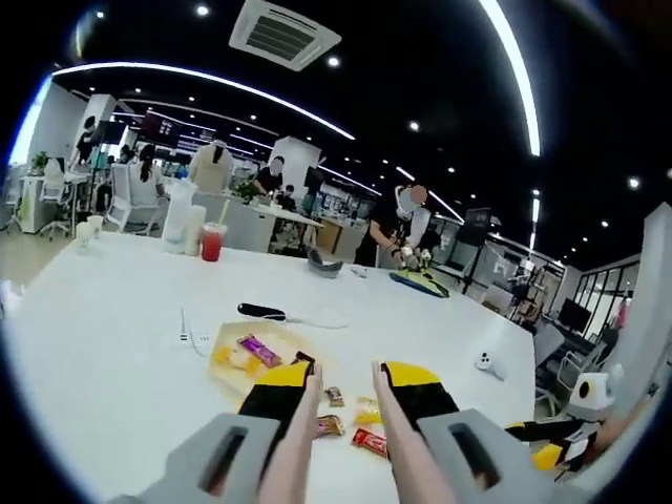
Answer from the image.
(1) Which is closer to where the photo was taken from, the white controller at 485,364 or the spot at 471,392? Reply in plain English.
Solution: Closer: the spot at 471,392
(2) Work out how far the red drink at 212,244 is from the camera's viewpoint. In centimeters, please. Reply in plain English.
Solution: Close to 65.9cm.
(3) is the purple snack at 254,350 behind the tan plate at 226,370 depth-wise
Solution: yes
(4) How far is it from the red drink at 212,244 over to the spot at 422,328 (centimeters)? Reply in plain English.
Solution: Estimated: 79.9cm.
